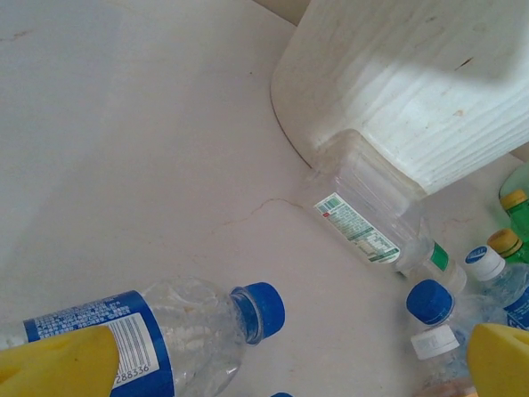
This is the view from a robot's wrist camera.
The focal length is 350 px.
Q: If this photo were converted to a disparity image with closer points shown lighter, which would be lighter, the blue-capped bottle near [183, 331] or the blue cap near [430, 302]?
[A] the blue-capped bottle
[B] the blue cap
A: A
Q: Swiping the blue-capped bottle near [183, 331] toward the gripper: left or right, from the camera's view?
[A] left
[B] right
A: B
Q: If a sonar at the camera pinged, whose echo would come back first, the blue cap near [430, 302] or the blue-capped bottle near [183, 331]?
[A] the blue-capped bottle
[B] the blue cap
A: A
Q: Swiping the blue-capped bottle near [183, 331] toward the gripper: left or right, from the camera's view?
[A] right
[B] left
A: A
Q: If the blue cap near [430, 302] is the target, which direction of camera turn would correct the aim, right or left?
[A] right
[B] left
A: A
